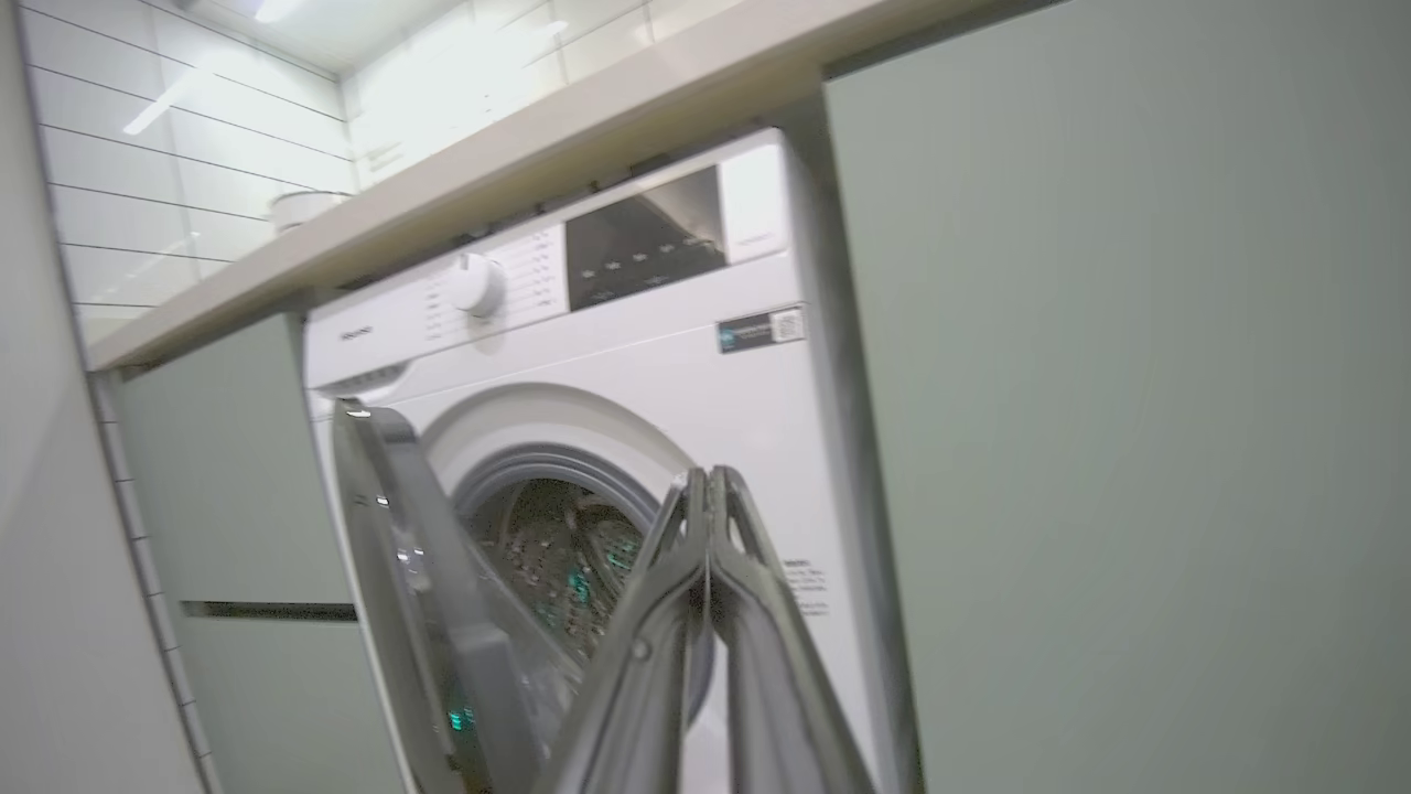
Measured from the camera, the washing machine located at (614, 349) is 47.0 cm away.
In reality, the white dial located at (477, 277) is 5.8 cm wide.
Looking through the camera, the white dial located at (477, 277) is about 50.9 cm away.
